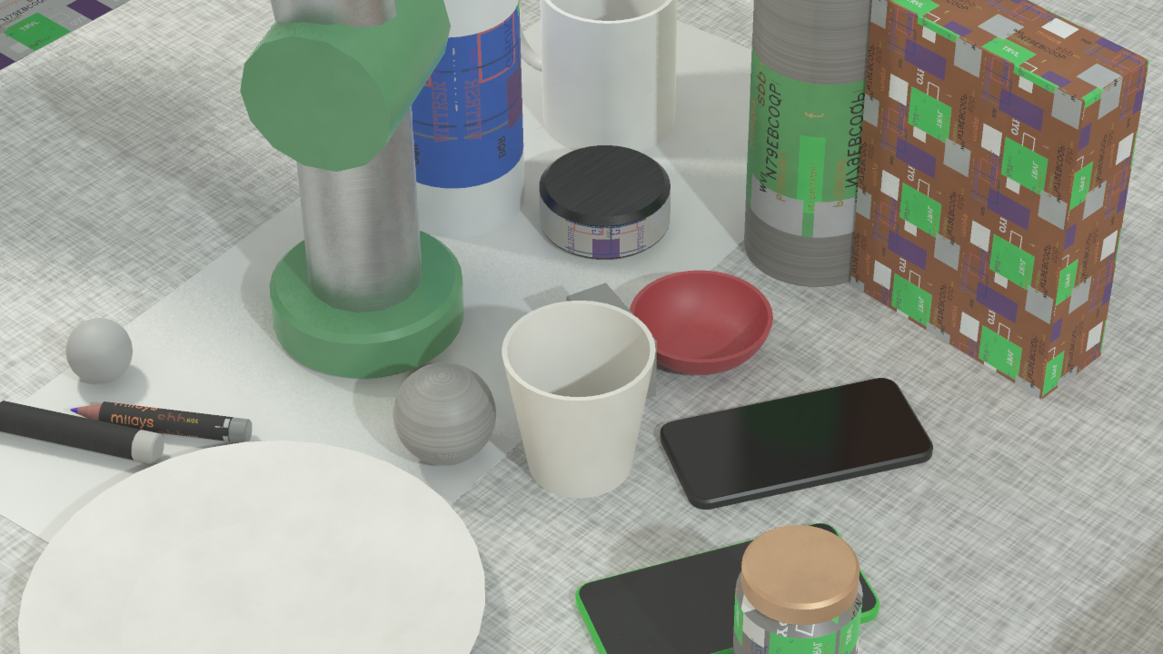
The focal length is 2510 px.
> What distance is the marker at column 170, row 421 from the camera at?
Somewhere near 1.48 m.
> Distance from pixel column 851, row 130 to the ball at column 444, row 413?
Looks like 0.31 m.
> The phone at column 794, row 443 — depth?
That's 1.46 m.
